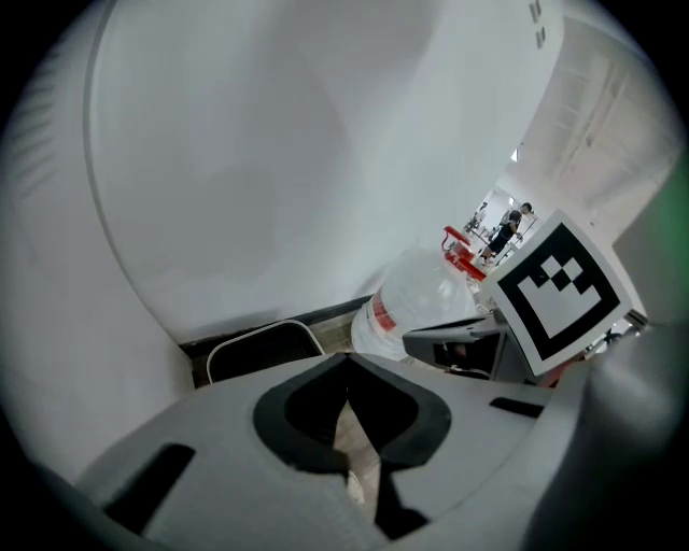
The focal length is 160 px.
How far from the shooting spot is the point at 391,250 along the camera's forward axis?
1.684 feet

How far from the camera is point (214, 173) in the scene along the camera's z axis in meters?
0.145

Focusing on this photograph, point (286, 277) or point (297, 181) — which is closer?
point (297, 181)

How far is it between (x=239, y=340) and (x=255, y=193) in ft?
1.057

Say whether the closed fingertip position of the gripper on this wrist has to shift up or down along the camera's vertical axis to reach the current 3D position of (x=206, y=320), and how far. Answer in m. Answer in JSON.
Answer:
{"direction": "down", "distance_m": 0.049}

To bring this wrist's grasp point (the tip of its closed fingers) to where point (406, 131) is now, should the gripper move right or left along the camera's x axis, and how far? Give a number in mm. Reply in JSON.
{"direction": "right", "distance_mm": 101}

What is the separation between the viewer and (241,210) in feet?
0.653

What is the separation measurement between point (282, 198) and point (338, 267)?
0.806 ft

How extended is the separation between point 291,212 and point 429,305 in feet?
1.291

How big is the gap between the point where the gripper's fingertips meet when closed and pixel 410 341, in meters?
0.083

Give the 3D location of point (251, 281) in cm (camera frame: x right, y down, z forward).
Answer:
(-19.1, 1.1, 30.7)

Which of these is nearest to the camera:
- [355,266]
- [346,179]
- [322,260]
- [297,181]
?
[297,181]

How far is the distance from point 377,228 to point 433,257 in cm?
18.3

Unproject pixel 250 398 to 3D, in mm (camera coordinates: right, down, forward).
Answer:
(-37, 48, 50)

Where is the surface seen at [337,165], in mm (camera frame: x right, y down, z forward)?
(-11, -172, 222)

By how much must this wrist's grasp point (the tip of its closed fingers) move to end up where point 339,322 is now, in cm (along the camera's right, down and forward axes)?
(-2.9, 14.4, 57.0)

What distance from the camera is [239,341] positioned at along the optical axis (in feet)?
1.078

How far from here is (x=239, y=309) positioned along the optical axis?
34.5cm

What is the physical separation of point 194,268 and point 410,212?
1.634ft

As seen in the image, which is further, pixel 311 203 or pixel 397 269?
pixel 397 269

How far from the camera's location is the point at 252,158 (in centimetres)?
15.8

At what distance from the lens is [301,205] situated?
246 millimetres

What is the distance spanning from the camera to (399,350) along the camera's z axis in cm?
50.8

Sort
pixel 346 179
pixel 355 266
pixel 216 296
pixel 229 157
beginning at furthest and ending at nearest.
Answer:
pixel 355 266
pixel 216 296
pixel 346 179
pixel 229 157

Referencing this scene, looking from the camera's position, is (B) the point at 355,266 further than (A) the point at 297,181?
Yes

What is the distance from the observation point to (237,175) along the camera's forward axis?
16.3 cm

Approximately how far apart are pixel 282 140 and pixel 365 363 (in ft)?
0.811
